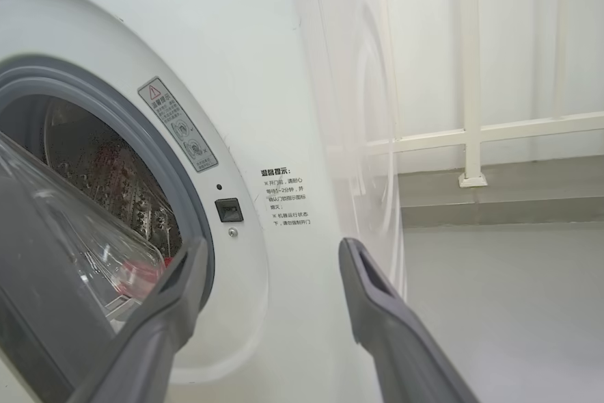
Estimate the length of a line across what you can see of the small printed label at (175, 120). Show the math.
Actual span ≈ 8.0 cm
Edges: (146, 82), (211, 168)
Span in pixels = √((211 − 146)² + (168 − 82)²) = 108 px
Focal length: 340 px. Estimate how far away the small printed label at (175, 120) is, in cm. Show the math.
Distance from the camera = focal length × actual span ÷ span in pixels = 340 × 8.0 ÷ 108 = 25.2 cm
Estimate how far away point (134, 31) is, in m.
0.220
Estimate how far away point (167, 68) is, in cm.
24.3
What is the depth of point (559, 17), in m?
0.834
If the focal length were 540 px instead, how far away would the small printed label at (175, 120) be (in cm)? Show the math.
Distance from the camera = focal length × actual span ÷ span in pixels = 540 × 8.0 ÷ 108 = 40.0 cm
